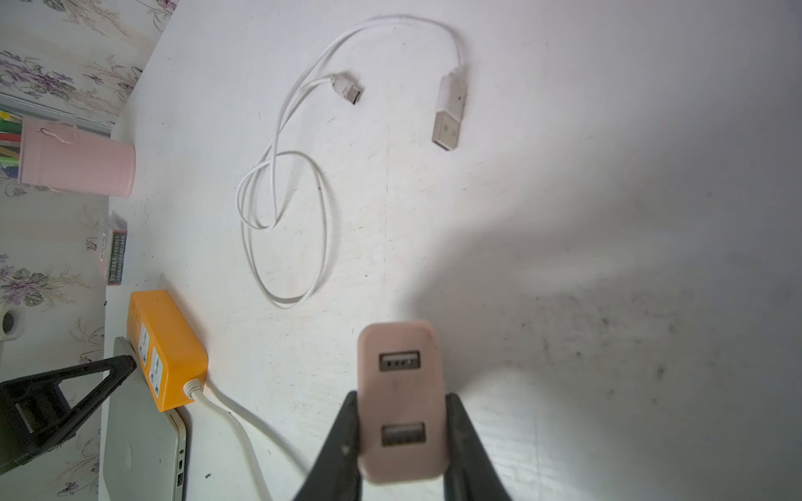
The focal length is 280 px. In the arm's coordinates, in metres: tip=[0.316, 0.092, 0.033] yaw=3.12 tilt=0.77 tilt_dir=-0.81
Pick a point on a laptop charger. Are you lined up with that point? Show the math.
Laptop charger: at (397, 347)
Going straight down, the gripper lands at: (448, 375)
Offset right in the image ≈ 0.003 m
Offset up in the image ≈ 0.022 m
Image right, in the arm's axes = (cos(yaw), sin(yaw)) = (cos(3.12), sin(3.12)) = (-1.000, 0.022)
Image up, in the arm's axes = (-sin(yaw), cos(yaw)) = (-0.022, -1.000)
Move = offset right × image right + offset up × image up = 0.003 × (-1.000, 0.022) + 0.022 × (-0.022, -1.000) = (-0.003, -0.022) m
Goal = tip + move = (0.316, 0.092) + (-0.003, -0.022) = (0.313, 0.070) m
Length of the move = √((-0.003)² + (-0.022)²) = 0.022 m
Lined up (within 0.02 m)? 0.022 ≥ 0.02, so no
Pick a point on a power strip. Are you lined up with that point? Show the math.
Power strip: at (169, 347)
Going straight down, the gripper lands at: (448, 375)
Offset right in the image ≈ -0.271 m
Offset up in the image ≈ -0.027 m (measured parallel to the ground, though from here the point appears above the landing spot)
Image right, in the arm's axes = (cos(yaw), sin(yaw)) = (cos(3.12), sin(3.12)) = (-1.000, 0.022)
Image up, in the arm's axes = (-sin(yaw), cos(yaw)) = (-0.022, -1.000)
Move = offset right × image right + offset up × image up = -0.271 × (-1.000, 0.022) + (-0.027) × (-0.022, -1.000) = (0.272, 0.021) m
Goal = tip + move = (0.316, 0.092) + (0.272, 0.021) = (0.588, 0.113) m
Length of the move = √(0.272² + 0.021²) = 0.273 m
Lined up (within 0.02 m)? 0.273 ≥ 0.02, so no
